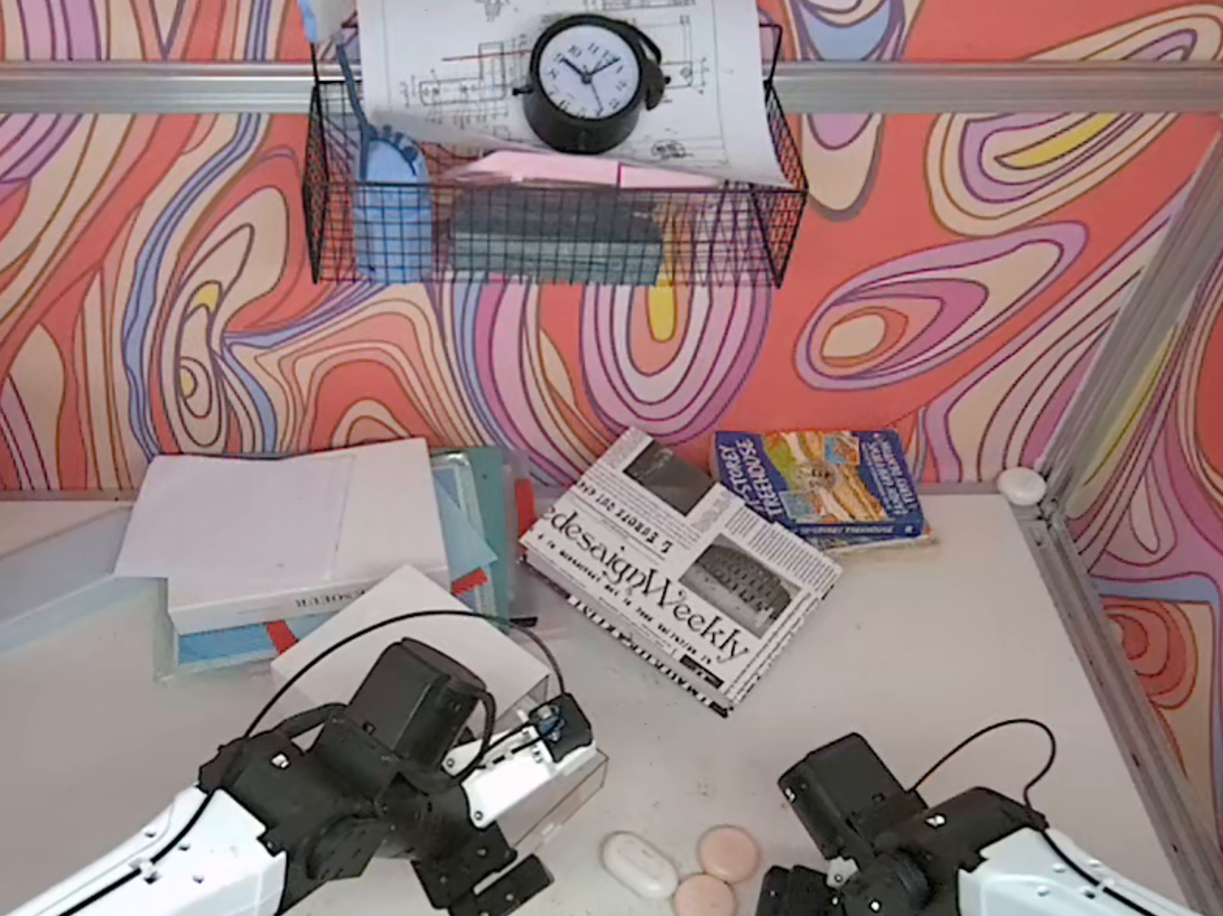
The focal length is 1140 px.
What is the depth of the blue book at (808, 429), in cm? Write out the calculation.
Edge pixels: (719, 430), (898, 428)
Physical size ≈ 18.9 cm
Apparent size = √((898 − 719)² + (430 − 428)²) = 179 px
Distance = focal length × physical size / apparent size = 1140 × 18.9 / 179 = 120.4 cm
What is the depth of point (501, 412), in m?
1.194
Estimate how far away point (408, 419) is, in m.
1.202
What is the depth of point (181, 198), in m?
1.011
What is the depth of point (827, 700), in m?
1.064
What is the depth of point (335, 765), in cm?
62.2
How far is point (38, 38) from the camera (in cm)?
90.5
